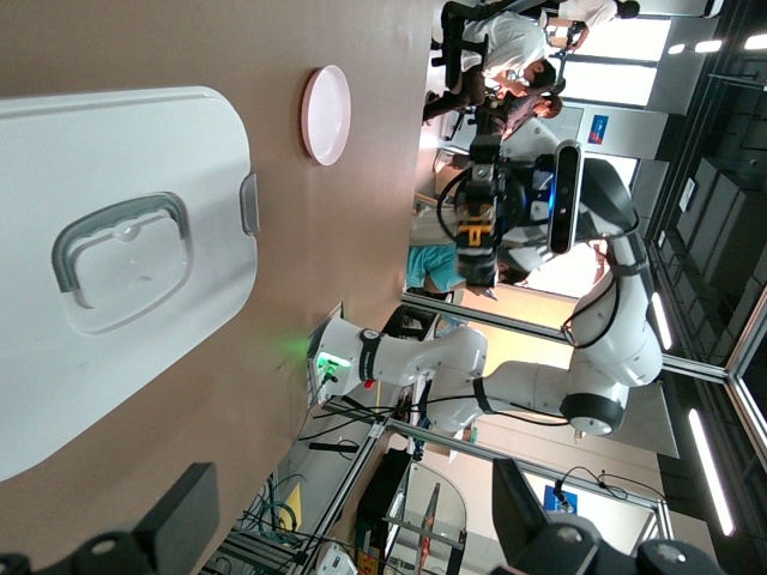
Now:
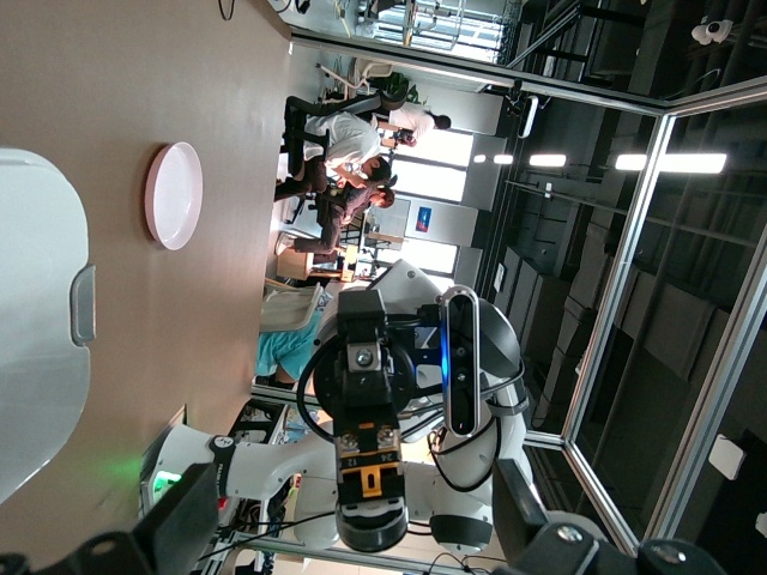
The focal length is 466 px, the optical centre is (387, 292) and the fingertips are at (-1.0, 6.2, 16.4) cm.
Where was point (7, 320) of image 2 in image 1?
[197, 212]
